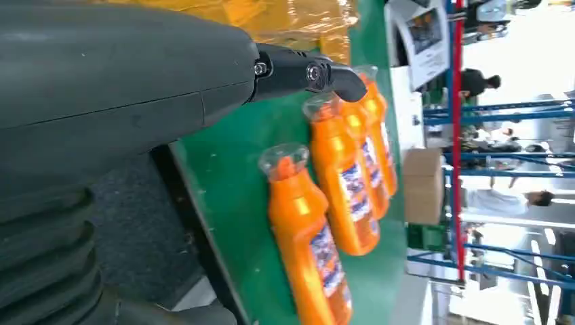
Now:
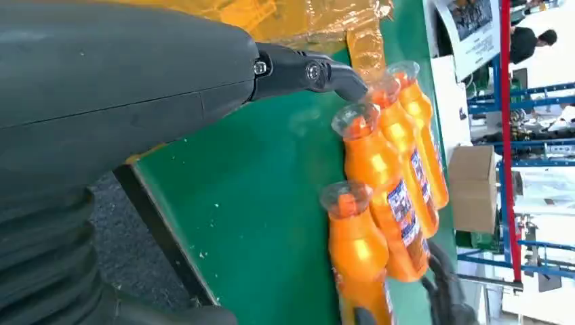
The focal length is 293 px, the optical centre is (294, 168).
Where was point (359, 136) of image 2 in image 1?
[322, 118]
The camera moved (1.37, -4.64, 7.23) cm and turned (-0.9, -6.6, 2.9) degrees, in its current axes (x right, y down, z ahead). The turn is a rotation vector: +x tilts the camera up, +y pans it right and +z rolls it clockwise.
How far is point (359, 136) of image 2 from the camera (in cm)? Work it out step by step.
In image 1: (322, 118)
Lens distortion: small
With the camera's turn undone = (322, 118) rotated by (0.9, 6.6, -2.9) degrees = (354, 110)
Disparity in y = 110 - 136 = -26 px
Pixels from centre = 110 - 168 = -58 px
Depth = (focal length × move down - pixels from centre × move ahead) / disparity = (293 × (-4.64) - (-58) × 7.23) / (-26) = (-1359.52 - (-419.34)) / (-26) = -940.18 / (-26) = 36.2 cm
